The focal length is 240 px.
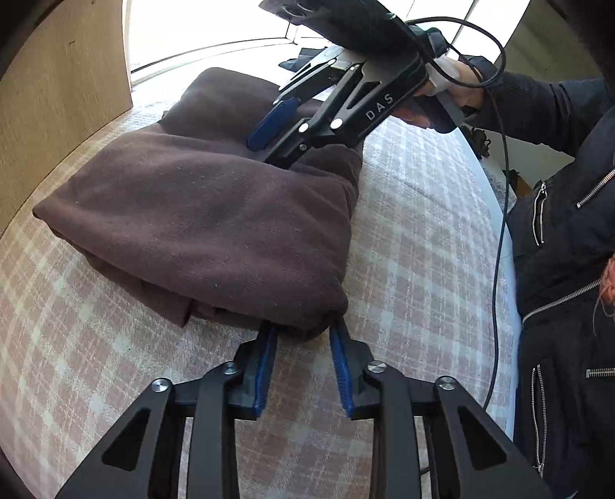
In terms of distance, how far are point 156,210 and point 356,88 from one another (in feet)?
0.455

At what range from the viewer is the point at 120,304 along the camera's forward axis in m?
0.126

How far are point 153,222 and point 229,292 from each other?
0.058 metres

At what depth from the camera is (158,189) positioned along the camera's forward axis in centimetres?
11.3

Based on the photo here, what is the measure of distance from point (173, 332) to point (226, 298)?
64mm

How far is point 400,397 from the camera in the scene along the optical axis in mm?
65

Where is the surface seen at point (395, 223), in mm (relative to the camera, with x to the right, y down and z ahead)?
(95, -38, 235)

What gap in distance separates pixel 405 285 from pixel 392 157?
0.214 metres

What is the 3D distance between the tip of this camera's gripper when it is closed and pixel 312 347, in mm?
32

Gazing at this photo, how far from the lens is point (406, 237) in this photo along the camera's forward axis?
0.750 ft

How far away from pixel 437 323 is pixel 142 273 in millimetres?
226

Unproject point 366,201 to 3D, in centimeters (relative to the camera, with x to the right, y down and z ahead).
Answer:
(6.4, -6.1, 23.9)

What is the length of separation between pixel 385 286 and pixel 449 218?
6.81 inches

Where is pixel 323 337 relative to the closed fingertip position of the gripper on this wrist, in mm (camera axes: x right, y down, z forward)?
(13, 19, 25)

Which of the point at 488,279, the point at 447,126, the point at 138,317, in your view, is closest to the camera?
the point at 138,317

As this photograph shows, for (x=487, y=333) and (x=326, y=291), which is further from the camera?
(x=487, y=333)

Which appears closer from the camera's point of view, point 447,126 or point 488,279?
point 447,126

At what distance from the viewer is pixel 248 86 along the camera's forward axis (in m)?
0.189

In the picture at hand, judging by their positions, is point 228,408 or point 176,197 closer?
point 228,408

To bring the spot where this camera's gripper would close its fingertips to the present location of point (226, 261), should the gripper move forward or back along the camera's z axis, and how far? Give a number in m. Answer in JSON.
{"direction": "back", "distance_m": 0.023}

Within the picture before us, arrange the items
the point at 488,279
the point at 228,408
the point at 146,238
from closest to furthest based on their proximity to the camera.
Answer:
1. the point at 228,408
2. the point at 146,238
3. the point at 488,279

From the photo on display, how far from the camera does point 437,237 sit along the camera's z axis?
9.66 inches

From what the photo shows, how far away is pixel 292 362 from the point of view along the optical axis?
142mm

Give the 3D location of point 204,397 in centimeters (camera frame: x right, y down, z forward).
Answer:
(-3.4, 4.6, 6.5)

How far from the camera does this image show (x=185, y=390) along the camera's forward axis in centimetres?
7.2

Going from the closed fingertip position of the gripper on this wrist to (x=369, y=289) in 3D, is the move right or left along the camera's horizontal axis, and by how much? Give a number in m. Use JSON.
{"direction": "right", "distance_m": 0.052}

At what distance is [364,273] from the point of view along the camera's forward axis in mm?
192
